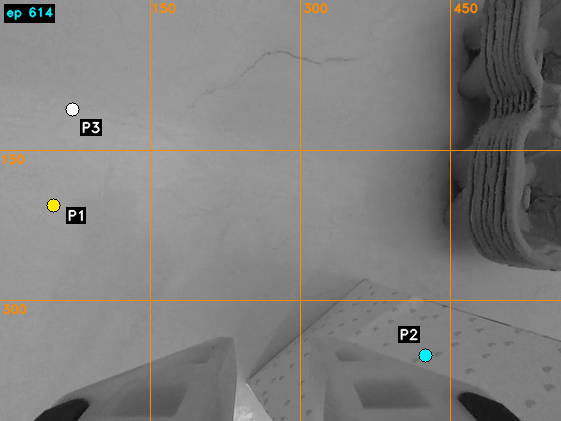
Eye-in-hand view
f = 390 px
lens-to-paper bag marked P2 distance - 7.7 inches.
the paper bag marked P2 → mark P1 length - 8.2 inches.
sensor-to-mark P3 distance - 8.2 inches.
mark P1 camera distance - 8.1 inches.
